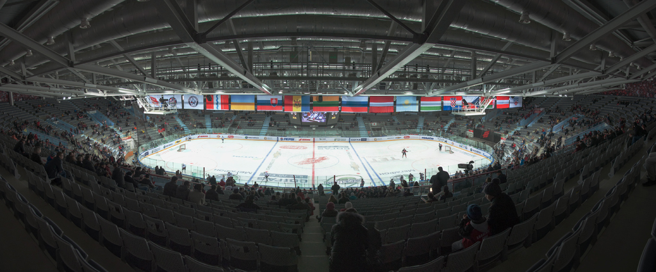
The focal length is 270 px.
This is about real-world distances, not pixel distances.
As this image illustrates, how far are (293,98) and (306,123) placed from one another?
9.83 meters

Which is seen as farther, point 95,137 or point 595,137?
point 95,137

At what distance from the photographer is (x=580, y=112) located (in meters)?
28.6

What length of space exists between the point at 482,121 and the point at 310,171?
1224 inches

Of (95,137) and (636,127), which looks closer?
(636,127)

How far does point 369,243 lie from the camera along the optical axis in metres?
2.97

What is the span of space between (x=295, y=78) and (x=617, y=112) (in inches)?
1160

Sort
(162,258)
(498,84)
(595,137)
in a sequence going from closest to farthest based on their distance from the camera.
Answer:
(162,258) → (595,137) → (498,84)

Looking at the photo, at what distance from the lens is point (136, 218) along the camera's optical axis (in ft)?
15.2

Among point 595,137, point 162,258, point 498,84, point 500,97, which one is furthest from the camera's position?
point 500,97

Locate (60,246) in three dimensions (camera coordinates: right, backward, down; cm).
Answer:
(-295, -297, 122)

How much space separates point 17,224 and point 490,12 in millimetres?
10224

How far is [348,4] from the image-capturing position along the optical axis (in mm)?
6730

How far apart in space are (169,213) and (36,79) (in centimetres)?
1293

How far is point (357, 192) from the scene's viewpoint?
1279cm

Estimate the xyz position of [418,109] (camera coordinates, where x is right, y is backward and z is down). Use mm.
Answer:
(8794, -26312, -2629)

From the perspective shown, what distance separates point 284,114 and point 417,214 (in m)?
37.8

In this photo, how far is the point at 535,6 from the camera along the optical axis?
5754mm

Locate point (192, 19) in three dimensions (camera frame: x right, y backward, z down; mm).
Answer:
(-2726, -5418, -2346)

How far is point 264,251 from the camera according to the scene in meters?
3.84

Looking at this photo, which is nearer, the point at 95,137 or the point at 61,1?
the point at 61,1

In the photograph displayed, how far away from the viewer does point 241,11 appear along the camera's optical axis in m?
6.70

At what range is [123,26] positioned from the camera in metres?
6.81
